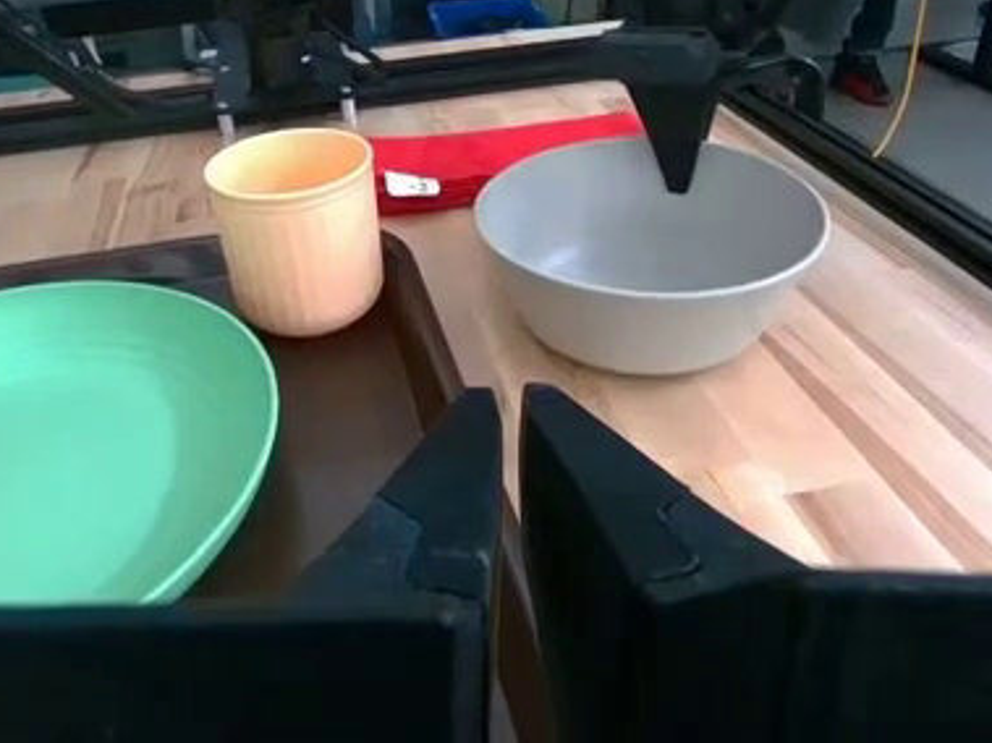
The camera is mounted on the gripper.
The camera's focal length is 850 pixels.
In the picture, is moving to the cup from the centre a move away from or towards the right edge? Away from.
Would panning the wrist camera slightly left bring the cup nearer the image centre? Yes.
